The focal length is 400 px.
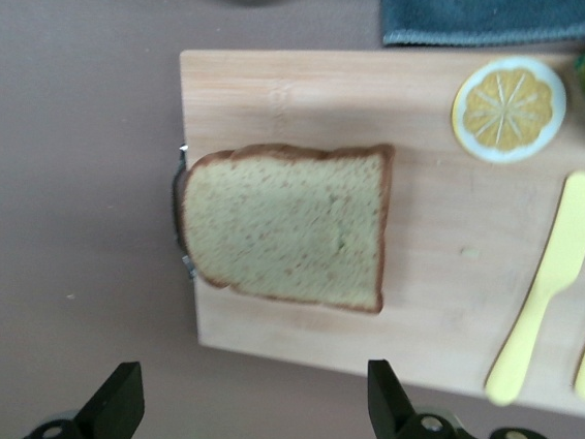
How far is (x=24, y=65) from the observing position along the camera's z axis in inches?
11.89

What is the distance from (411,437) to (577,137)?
208mm

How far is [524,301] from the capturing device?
0.267 metres

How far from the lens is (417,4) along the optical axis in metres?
0.227

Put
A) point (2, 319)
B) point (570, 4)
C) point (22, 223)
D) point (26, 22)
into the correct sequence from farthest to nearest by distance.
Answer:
point (2, 319)
point (22, 223)
point (26, 22)
point (570, 4)

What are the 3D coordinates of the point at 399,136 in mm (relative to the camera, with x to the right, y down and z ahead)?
(66, -51, 251)

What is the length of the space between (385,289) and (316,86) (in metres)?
0.149

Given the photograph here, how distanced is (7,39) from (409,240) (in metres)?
0.334

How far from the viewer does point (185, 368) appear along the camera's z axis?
37.2cm

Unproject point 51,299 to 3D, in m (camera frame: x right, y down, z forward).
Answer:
(-0.237, 0.078, 0.383)

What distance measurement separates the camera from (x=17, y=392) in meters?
0.448

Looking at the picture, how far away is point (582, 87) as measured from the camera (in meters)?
0.195

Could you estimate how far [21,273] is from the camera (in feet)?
1.247

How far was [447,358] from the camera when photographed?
0.296 meters

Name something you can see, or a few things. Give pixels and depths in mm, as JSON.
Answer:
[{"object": "bread", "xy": [286, 226], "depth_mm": 271}, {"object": "yellow knife", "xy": [541, 288], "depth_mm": 260}, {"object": "lemon slice", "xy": [509, 108], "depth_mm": 229}]

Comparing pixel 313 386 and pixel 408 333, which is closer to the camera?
pixel 408 333

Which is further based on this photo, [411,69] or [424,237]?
[424,237]

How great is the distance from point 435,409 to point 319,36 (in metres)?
0.295
